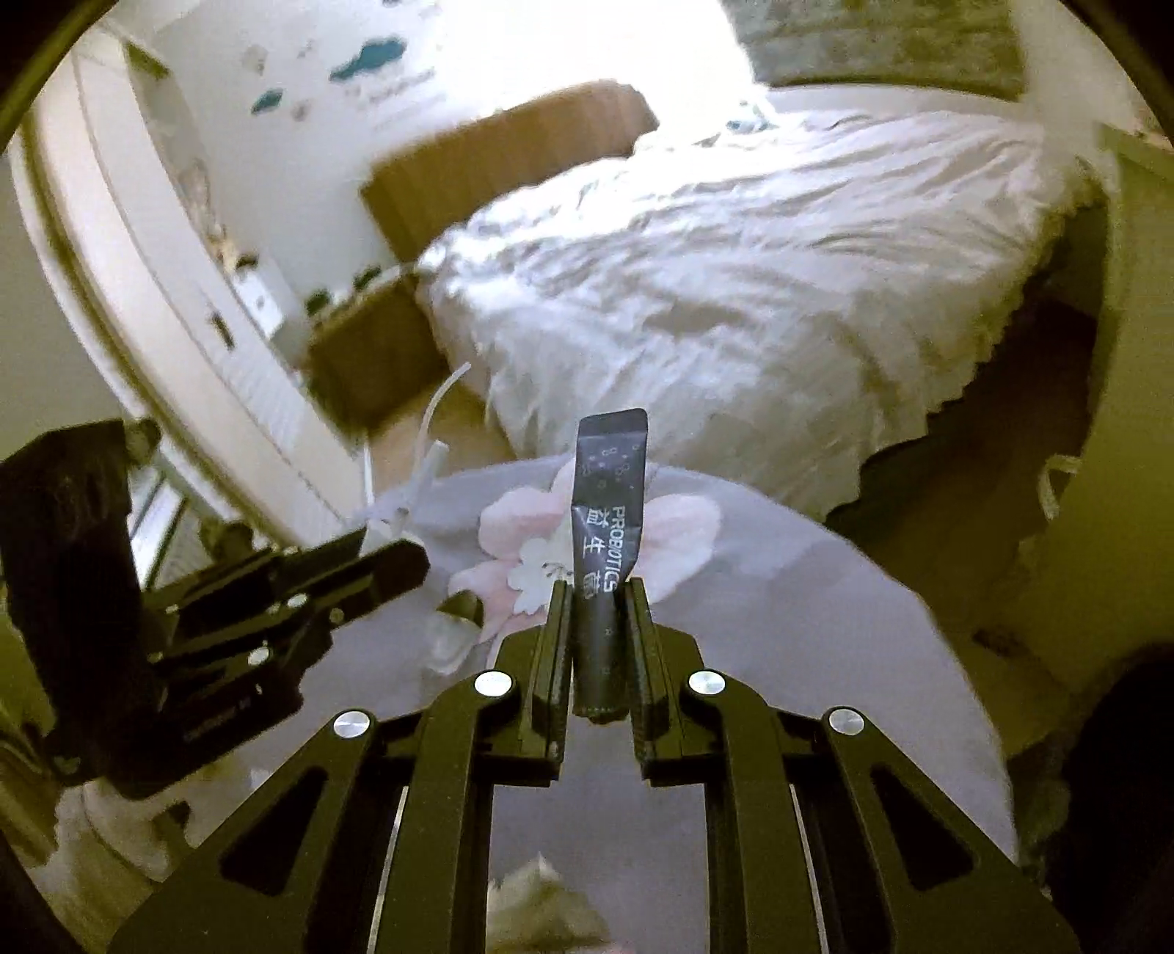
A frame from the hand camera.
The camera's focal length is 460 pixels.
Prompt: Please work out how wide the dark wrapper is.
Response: ~1.6 cm.

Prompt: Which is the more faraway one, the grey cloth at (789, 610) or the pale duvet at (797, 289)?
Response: The pale duvet.

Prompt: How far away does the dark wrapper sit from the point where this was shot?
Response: ~14.9 cm.

